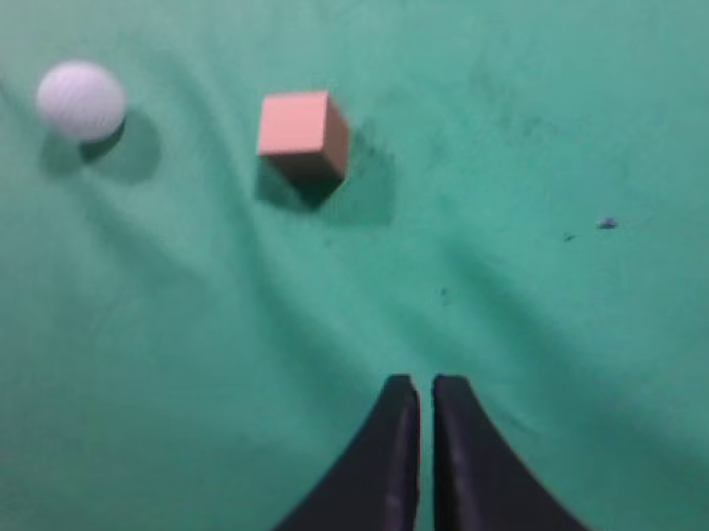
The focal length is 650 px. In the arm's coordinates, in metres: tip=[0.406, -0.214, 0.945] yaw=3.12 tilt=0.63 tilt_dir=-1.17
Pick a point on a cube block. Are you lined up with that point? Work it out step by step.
Cube block: at (305, 131)
Where the gripper would land if lowered vertically: (518, 353)
Error right in the picture ≈ -0.088 m
Error up in the picture ≈ 0.095 m
Picture right, in the arm's axes = (cos(yaw), sin(yaw)) = (cos(3.12), sin(3.12)) = (-1.000, 0.022)
Picture up, in the arm's axes = (-sin(yaw), cos(yaw)) = (-0.022, -1.000)
Move = error right · picture right + error up · picture up = -0.088 · (-1.000, 0.022) + 0.095 · (-0.022, -1.000) = (0.086, -0.097) m
New position = tip + move = (0.406, -0.214) + (0.086, -0.097) = (0.492, -0.311) m
Length of the move = √(0.086² + (-0.097)²) = 0.130 m
Lined up (within 0.02 m)? 0.130 ≥ 0.02, so no
